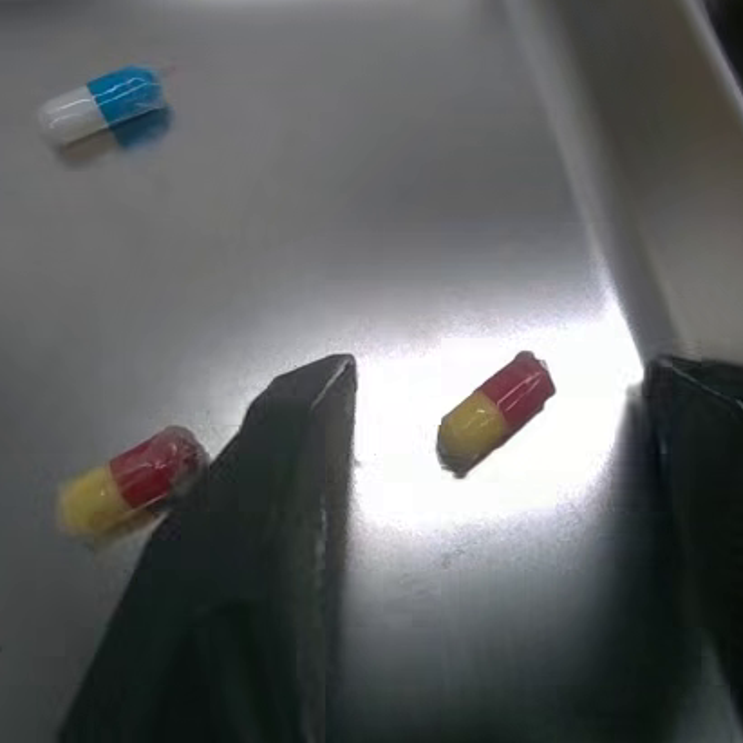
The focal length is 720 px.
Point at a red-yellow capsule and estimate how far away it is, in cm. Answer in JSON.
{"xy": [494, 407], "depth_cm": 9.9}
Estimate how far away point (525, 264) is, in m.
0.118
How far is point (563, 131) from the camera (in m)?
0.127
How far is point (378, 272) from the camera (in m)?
0.116
